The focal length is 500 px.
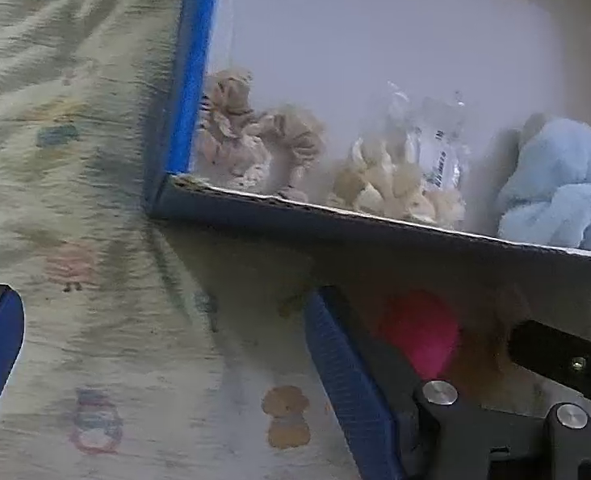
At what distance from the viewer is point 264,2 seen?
23.8 centimetres

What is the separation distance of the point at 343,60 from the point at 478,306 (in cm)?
14.7

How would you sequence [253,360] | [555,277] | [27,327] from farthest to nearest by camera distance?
[555,277] → [253,360] → [27,327]

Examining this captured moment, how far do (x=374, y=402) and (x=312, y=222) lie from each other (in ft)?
0.22

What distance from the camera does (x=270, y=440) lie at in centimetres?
19.7

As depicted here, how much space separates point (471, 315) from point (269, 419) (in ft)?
0.39

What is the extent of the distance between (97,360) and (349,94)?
174 mm

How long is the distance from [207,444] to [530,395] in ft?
0.59

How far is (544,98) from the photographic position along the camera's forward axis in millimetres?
292

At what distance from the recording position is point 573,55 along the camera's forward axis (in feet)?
1.01

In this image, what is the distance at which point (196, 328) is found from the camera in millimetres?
200

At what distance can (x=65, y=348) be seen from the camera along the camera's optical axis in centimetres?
18.0

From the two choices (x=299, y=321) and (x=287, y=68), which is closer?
(x=299, y=321)

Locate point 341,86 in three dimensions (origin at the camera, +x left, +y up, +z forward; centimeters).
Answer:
(-2.5, 7.6, 24.6)

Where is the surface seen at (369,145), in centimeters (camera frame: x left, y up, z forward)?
(-3.5, 4.2, 22.8)

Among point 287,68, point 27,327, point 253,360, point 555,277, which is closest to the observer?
point 27,327

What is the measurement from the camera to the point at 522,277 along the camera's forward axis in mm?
269

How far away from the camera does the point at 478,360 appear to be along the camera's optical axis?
0.799ft

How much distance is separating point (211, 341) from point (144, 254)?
46 millimetres

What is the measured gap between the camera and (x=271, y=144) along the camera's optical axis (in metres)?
0.22

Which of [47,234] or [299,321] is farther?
[299,321]

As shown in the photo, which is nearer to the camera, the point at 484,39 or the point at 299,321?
the point at 299,321

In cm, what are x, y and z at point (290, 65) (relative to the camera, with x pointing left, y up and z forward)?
(0.1, 8.6, 23.9)
